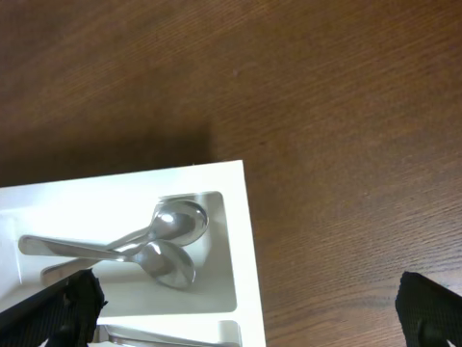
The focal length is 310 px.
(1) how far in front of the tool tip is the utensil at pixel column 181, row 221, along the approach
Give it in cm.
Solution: 16.0 centimetres forward.
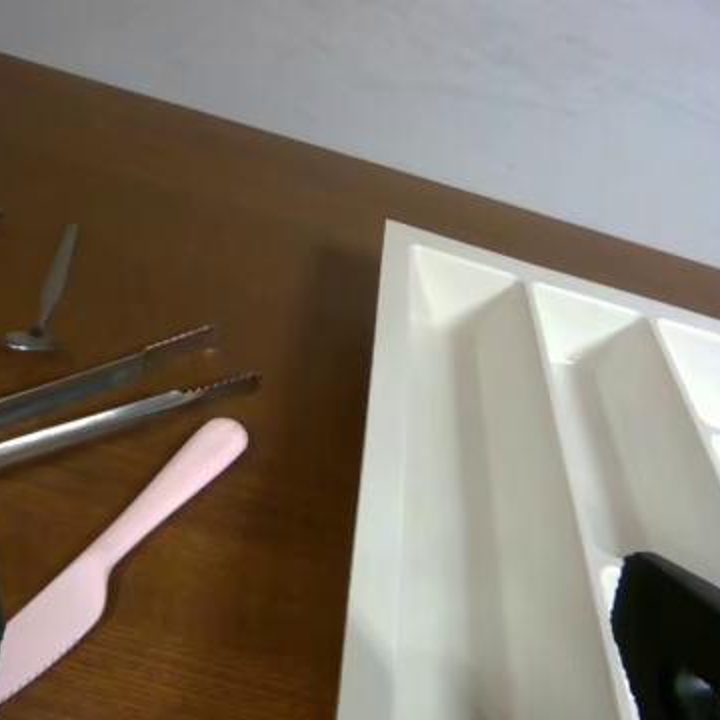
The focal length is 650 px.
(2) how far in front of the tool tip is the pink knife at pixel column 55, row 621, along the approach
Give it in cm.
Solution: 9.0 centimetres forward.
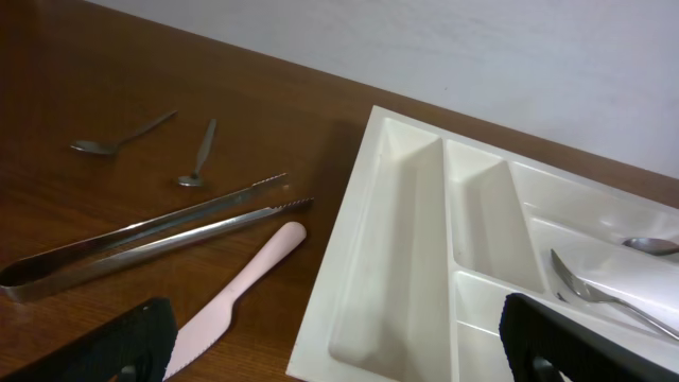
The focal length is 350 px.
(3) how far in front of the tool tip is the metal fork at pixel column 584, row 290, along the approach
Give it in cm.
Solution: 19.2 centimetres forward.
